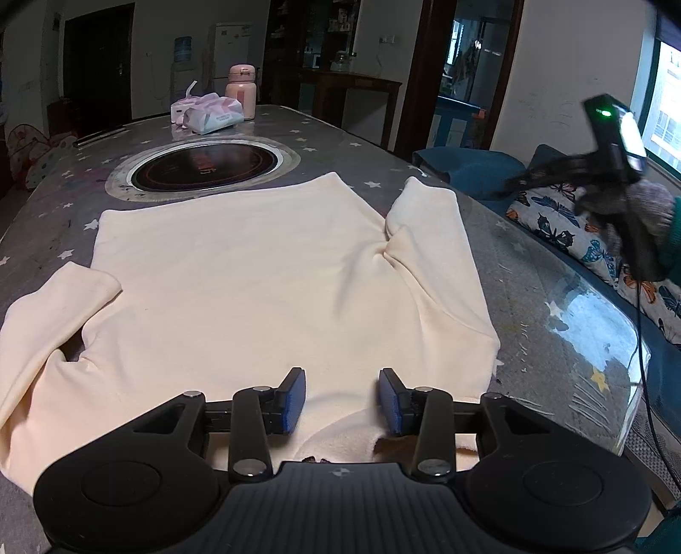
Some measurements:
Q1. Depth reading at the wipes pack at (215,114), in m? No need to be exact.
A1. 0.6

Q2. Between the point at (230,356) and the point at (348,113), what's closest to the camera?
A2. point at (230,356)

Q3. Depth of the point at (435,113) from the viewer, in m? No need to be exact.
A3. 2.6

Q4. Determine whether the point at (92,419) or the point at (134,197) is closer to the camera.
A4. point at (92,419)

Q5. How far off is the wipes pack at (215,114) from the point at (134,197), in m? No need to be exact.
A5. 0.4

Q6. What's the distance to the point at (330,91) from the camera position, in m? No need to be exact.
A6. 2.8

Q7. From the point at (92,419), how far is the point at (348,113), in m? No need to be exact.
A7. 3.3

Q8. Could you work out the distance between the point at (435,113) and the point at (364,94), in m? No need to be exact.
A8. 0.7

